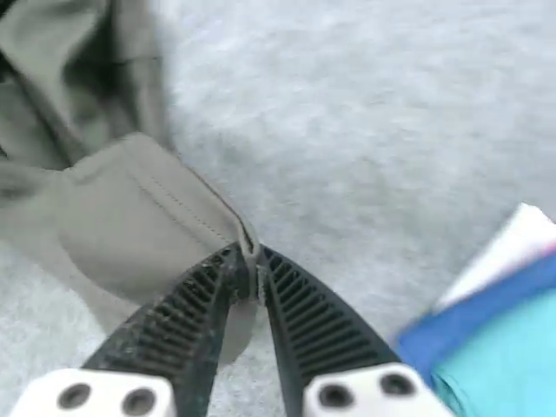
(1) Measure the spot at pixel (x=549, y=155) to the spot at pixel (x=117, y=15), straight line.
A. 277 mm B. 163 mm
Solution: A. 277 mm
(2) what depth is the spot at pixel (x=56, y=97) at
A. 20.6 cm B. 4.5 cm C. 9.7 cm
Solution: A. 20.6 cm
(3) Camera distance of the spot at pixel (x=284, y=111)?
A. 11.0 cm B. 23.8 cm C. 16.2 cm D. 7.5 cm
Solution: B. 23.8 cm
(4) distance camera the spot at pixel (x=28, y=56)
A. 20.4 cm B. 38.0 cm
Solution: A. 20.4 cm
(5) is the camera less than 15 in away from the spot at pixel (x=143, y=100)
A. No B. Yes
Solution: B. Yes
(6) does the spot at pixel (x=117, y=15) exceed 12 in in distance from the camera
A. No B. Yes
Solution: A. No
